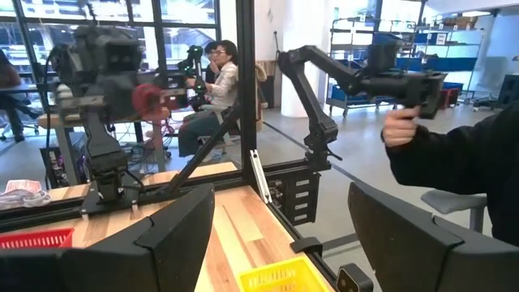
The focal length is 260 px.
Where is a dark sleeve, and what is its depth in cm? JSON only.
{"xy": [440, 161], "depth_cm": 52.1}
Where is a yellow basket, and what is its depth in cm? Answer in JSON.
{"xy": [289, 276], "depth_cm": 40.8}
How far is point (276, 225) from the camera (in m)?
0.585
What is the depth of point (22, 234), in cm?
47.4
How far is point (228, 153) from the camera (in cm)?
271.2
